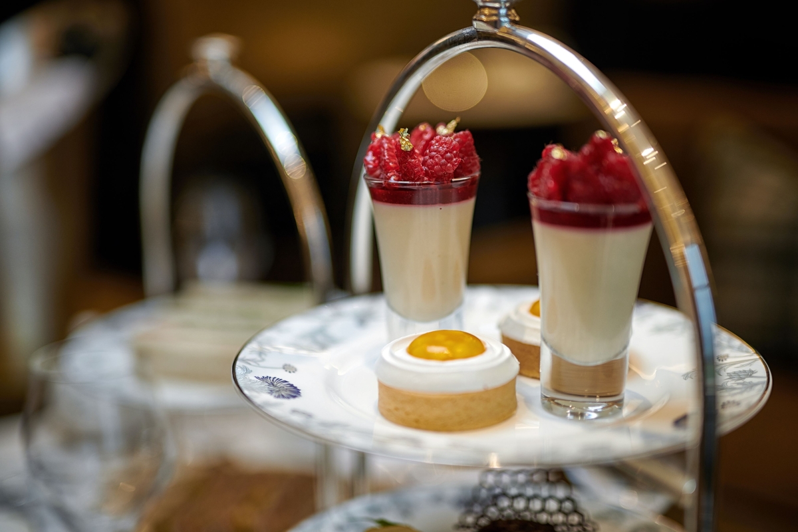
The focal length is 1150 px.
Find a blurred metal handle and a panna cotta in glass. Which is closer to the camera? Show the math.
Blurred metal handle: pixel (271, 135), depth ≈ 61.1 cm
Panna cotta in glass: pixel (586, 272), depth ≈ 43.2 cm
Depths: 43.2 < 61.1
Closer: panna cotta in glass
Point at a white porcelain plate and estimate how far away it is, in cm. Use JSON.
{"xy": [344, 386], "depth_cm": 46.8}
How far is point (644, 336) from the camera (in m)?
0.52
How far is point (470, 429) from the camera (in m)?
0.43
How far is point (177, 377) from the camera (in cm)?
69.9
